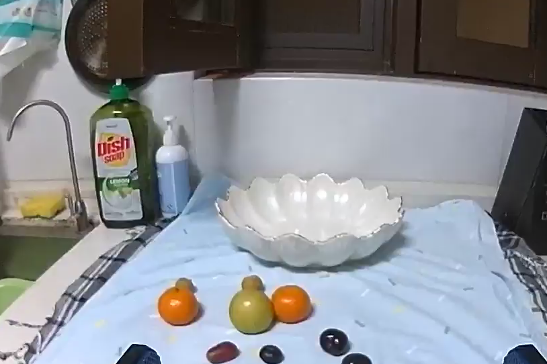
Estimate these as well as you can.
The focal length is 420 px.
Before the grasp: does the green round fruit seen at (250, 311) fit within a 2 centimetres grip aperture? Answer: nope
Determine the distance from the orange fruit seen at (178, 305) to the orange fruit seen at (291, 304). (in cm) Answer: 12.6 centimetres
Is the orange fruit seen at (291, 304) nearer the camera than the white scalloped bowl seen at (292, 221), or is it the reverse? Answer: the orange fruit
